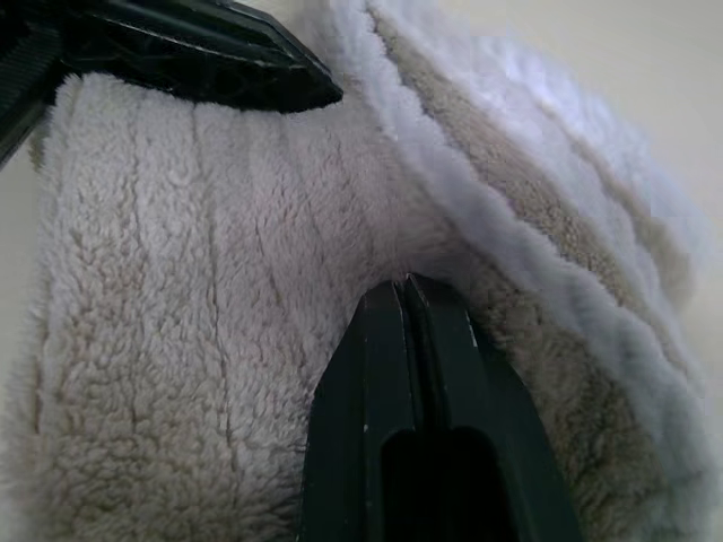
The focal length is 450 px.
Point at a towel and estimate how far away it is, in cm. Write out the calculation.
Position in the image: (217, 237)
Endpoints: (37, 271), (695, 271)
Size in the image = 695 − 37 = 658 px
Real size ≈ 12.1 cm
Distance = focal length × real size / size in the image = 450 × 12.1 / 658 = 8.3 cm
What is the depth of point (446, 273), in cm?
8.4
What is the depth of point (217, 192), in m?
0.093
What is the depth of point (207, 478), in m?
0.064
